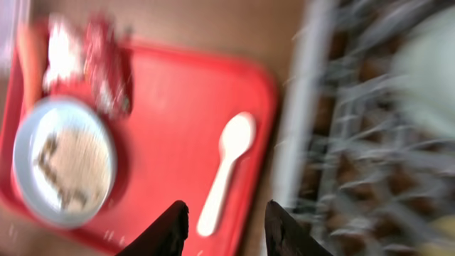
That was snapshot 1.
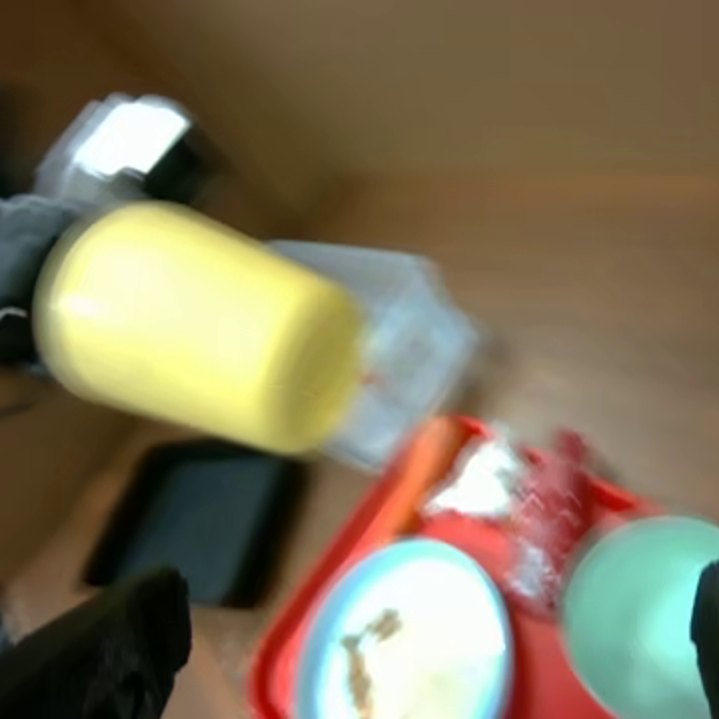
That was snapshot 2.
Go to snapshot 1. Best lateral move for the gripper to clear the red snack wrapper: right.
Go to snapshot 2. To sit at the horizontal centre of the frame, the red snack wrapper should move left.
